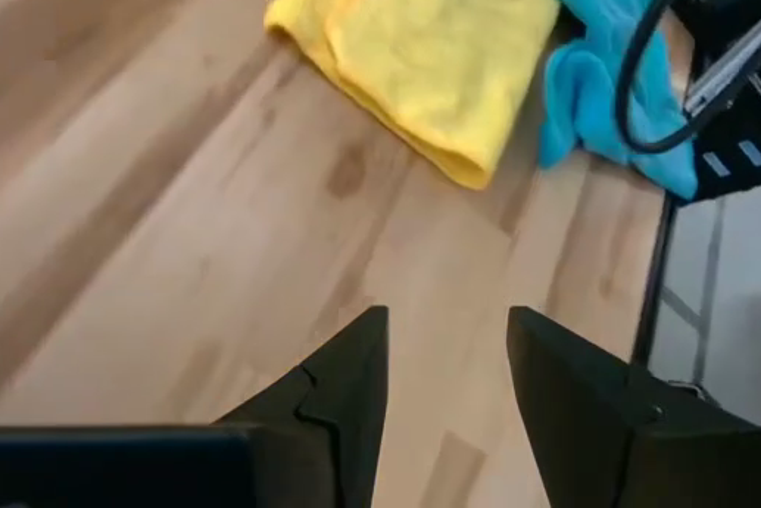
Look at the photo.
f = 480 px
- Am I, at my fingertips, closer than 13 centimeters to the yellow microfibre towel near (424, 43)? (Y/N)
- N
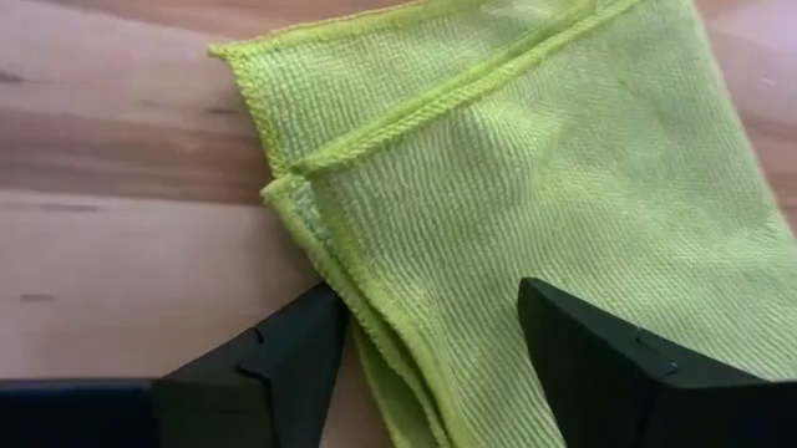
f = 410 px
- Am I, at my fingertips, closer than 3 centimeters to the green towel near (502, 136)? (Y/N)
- N
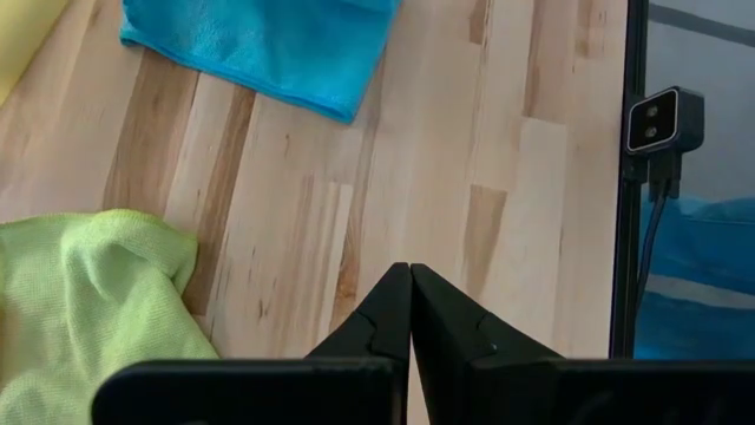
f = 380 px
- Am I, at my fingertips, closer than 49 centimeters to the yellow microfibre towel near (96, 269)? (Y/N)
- Y
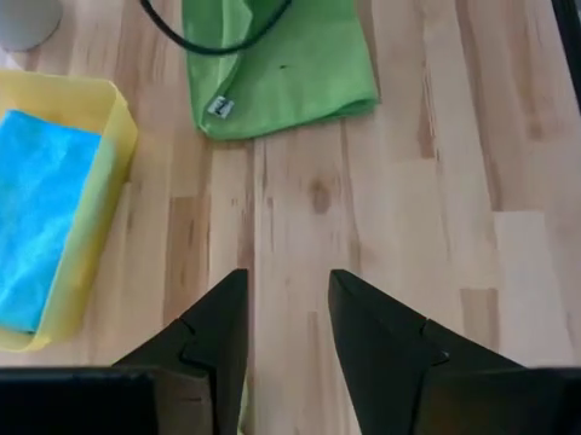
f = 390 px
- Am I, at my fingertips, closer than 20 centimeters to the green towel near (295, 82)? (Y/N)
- N
